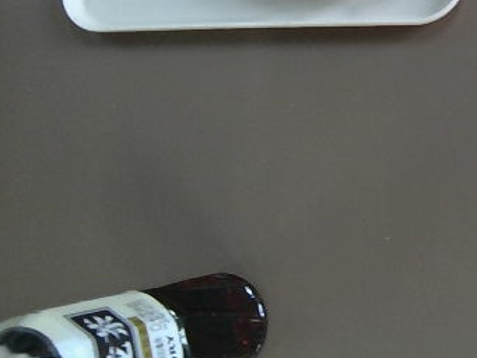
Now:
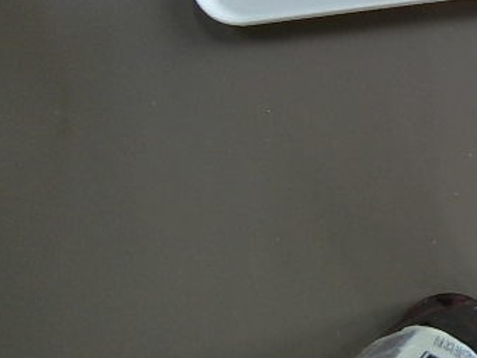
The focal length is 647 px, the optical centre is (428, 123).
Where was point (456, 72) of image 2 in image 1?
[262, 89]
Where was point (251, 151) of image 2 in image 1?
[95, 138]
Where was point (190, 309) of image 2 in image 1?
[34, 264]
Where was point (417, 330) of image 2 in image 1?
[127, 293]
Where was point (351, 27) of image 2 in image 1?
[186, 42]
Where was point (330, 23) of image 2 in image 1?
[170, 37]
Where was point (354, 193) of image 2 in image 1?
[169, 182]
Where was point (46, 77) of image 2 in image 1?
out of view
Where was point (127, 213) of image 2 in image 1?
out of view
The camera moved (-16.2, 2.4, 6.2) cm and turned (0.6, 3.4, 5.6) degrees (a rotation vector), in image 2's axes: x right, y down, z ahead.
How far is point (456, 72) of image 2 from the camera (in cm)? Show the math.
Same point in image 1: (262, 89)
Lens distortion: small
Corrected for the turn = (262, 89) rotated by (-0.6, -3.4, -5.6) degrees = (218, 114)
Disparity in x = 218 − 456 = -238 px
Pixels from centre = 218 − 428 = -210 px
Depth = (focal length × move right − pixels from centre × move ahead) / disparity = (647 × (-16.2) − (-210) × 6.2) / (-238) = (-10481.4 − (-1302)) / (-238) = -9179.4 / (-238) = 38.6 cm
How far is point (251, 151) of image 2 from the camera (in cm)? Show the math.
Same point in image 1: (95, 138)
Lens distortion: small
Corrected for the turn = (95, 138) rotated by (-0.6, -3.4, -5.6) degrees = (48, 181)
Disparity in x = 48 − 251 = -203 px
Pixels from centre = 48 − 428 = -380 px
Depth = (focal length × move right − pixels from centre × move ahead) / disparity = (647 × (-16.2) − (-380) × 6.2) / (-203) = (-10481.4 − (-2356)) / (-203) = -8125.4 / (-203) = 40.0 cm
